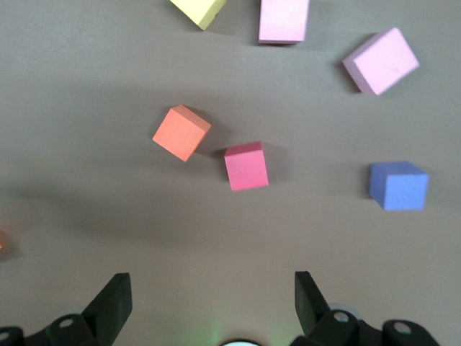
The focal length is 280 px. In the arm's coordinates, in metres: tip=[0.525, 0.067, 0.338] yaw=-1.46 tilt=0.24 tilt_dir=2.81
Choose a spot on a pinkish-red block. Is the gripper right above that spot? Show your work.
Pinkish-red block: at (245, 162)
Spot straight below the gripper: (242, 151)
Offset right in the image ~ 0.005 m
Offset up in the image ~ -0.016 m
Image right, in the arm's axes = (cos(yaw), sin(yaw)) = (cos(-1.46), sin(-1.46)) = (0.111, -0.994)
Image up, in the arm's axes = (-sin(yaw), cos(yaw)) = (0.994, 0.111)
Move = offset right * image right + offset up * image up = 0.005 * (0.111, -0.994) + (-0.016) * (0.994, 0.111) = (-0.015, -0.007) m
New position = tip + move = (0.525, 0.067) + (-0.015, -0.007) = (0.510, 0.060) m
Distance to move = sqrt((-0.015)**2 + (-0.007)**2) = 0.017 m
Lined up (within 0.02 m)? 0.017 < 0.02, so yes
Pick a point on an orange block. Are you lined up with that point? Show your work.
Orange block: at (181, 131)
Spot straight below the gripper: (242, 151)
Offset right in the image ~ -0.091 m
Offset up in the image ~ 0.033 m
Image right, in the arm's axes = (cos(yaw), sin(yaw)) = (cos(-1.46), sin(-1.46)) = (0.111, -0.994)
Image up, in the arm's axes = (-sin(yaw), cos(yaw)) = (0.994, 0.111)
Move = offset right * image right + offset up * image up = -0.091 * (0.111, -0.994) + 0.033 * (0.994, 0.111) = (0.023, 0.094) m
New position = tip + move = (0.525, 0.067) + (0.023, 0.094) = (0.548, 0.161) m
Distance to move = sqrt(0.023**2 + 0.094**2) = 0.097 m
Lined up (within 0.02 m)? 0.097 >= 0.02, so no
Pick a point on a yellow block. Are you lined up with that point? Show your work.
Yellow block: at (202, 11)
Spot straight below the gripper: (242, 151)
Offset right in the image ~ -0.051 m
Offset up in the image ~ 0.193 m
Image right, in the arm's axes = (cos(yaw), sin(yaw)) = (cos(-1.46), sin(-1.46)) = (0.111, -0.994)
Image up, in the arm's axes = (-sin(yaw), cos(yaw)) = (0.994, 0.111)
Move = offset right * image right + offset up * image up = -0.051 * (0.111, -0.994) + 0.193 * (0.994, 0.111) = (0.186, 0.072) m
New position = tip + move = (0.525, 0.067) + (0.186, 0.072) = (0.711, 0.139) m
Distance to move = sqrt(0.186**2 + 0.072**2) = 0.199 m
Lined up (within 0.02 m)? 0.199 >= 0.02, so no
